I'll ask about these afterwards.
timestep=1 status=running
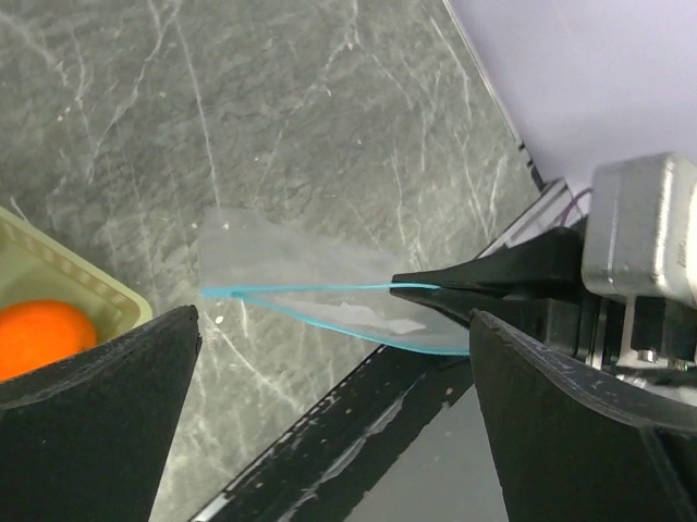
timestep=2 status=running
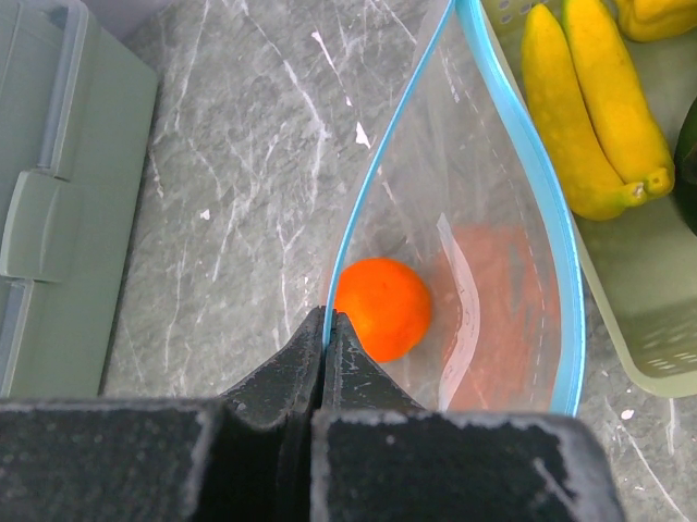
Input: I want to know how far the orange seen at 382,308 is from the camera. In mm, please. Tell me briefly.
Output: Estimated at 322 millimetres.
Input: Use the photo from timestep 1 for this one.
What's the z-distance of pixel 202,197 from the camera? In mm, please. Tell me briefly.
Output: It's about 464 millimetres away.
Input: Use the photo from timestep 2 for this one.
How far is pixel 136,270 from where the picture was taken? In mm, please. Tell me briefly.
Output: I'd say 502 millimetres.
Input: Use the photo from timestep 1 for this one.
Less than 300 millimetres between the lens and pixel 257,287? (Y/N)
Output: N
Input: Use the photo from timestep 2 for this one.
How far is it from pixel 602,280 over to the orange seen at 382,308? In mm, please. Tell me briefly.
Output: About 155 millimetres, straight-line.
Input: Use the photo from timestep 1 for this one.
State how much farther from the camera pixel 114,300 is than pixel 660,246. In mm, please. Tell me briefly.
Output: About 263 millimetres.
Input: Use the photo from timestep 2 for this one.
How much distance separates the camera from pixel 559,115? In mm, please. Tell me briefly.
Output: It's about 318 millimetres away.
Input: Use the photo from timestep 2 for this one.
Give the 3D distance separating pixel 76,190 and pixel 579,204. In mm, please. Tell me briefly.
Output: It's about 416 millimetres.
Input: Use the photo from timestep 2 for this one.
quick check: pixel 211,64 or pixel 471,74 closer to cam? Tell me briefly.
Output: Closer: pixel 471,74
